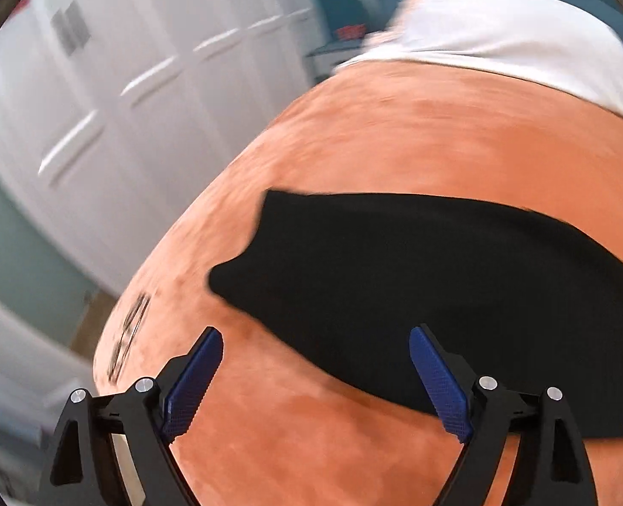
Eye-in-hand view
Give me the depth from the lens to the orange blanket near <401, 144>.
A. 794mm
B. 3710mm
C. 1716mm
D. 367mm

D

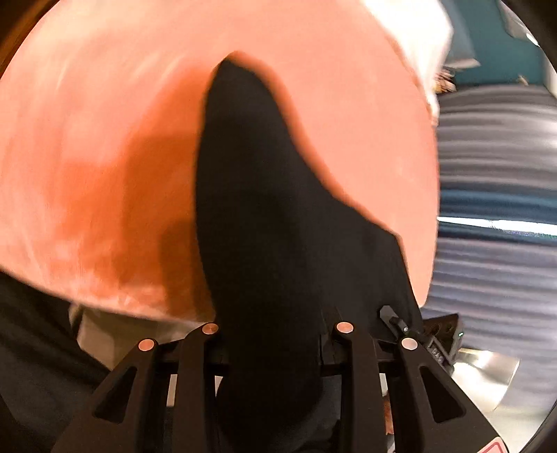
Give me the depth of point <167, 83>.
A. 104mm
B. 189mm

A

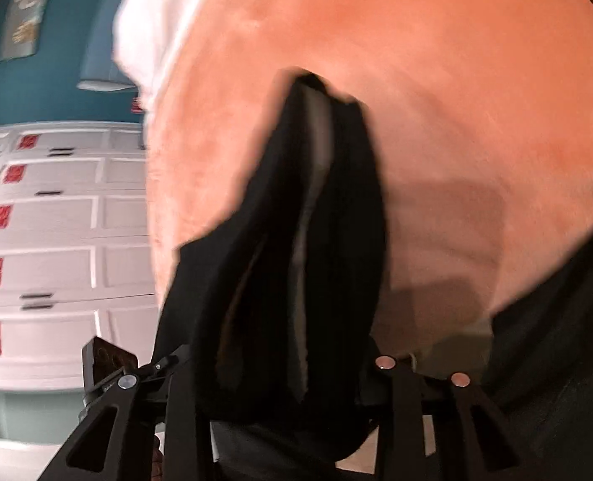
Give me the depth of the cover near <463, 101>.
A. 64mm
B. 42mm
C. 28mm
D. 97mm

D

